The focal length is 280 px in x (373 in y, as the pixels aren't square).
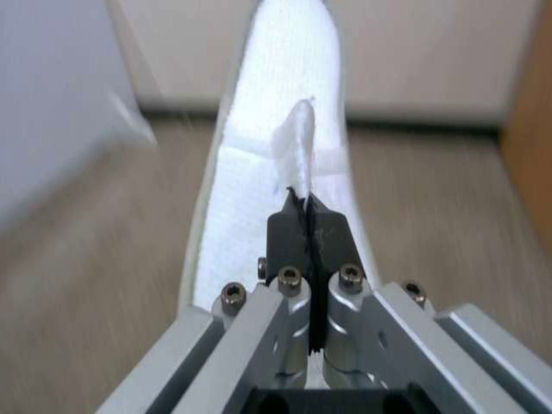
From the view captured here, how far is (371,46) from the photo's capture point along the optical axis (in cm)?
68.0

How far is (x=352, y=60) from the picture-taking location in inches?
27.88

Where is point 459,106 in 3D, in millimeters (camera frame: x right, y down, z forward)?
(433, -178, 667)

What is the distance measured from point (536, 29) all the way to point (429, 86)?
0.192 meters

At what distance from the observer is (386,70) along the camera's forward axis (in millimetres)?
691

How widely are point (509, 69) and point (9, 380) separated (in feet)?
3.527

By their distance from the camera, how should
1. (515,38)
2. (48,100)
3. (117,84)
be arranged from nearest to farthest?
(515,38) < (48,100) < (117,84)

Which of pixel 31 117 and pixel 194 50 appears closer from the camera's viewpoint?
pixel 31 117

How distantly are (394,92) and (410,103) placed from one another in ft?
0.150

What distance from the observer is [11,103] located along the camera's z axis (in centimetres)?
65.1

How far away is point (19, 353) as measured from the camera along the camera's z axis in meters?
0.522

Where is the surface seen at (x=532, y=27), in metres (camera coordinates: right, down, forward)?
(0.508, -0.267, 0.564)

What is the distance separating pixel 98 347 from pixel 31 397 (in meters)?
0.109

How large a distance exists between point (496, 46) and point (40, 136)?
1.081 metres

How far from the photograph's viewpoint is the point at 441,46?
630 millimetres

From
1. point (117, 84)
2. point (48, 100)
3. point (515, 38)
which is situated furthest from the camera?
point (117, 84)

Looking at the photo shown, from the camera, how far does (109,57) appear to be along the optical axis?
86.0cm

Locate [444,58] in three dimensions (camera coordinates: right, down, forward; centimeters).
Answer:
(37.9, -25.1, 63.8)

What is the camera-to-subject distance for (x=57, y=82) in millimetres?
735

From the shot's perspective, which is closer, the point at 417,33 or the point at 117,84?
the point at 417,33

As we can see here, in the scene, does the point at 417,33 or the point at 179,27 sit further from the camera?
the point at 179,27

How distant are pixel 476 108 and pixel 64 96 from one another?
104.9 cm

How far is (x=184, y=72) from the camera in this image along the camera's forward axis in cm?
89.9
